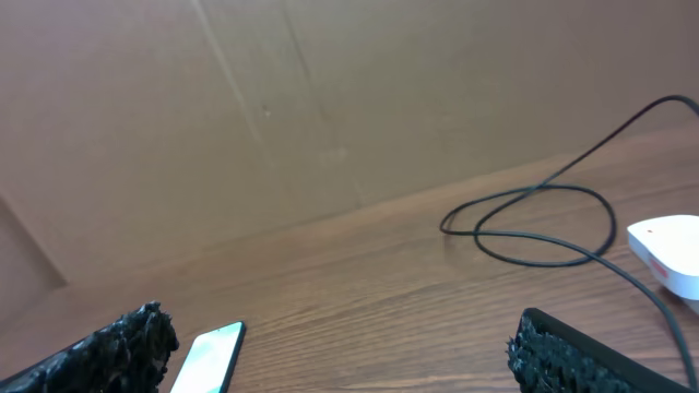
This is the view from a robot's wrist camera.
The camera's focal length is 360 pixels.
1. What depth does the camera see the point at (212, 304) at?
56.2 cm.
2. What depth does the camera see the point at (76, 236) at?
86.4 cm.
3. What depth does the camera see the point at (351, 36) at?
55.4 cm.
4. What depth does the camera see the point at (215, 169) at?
70.4 cm.
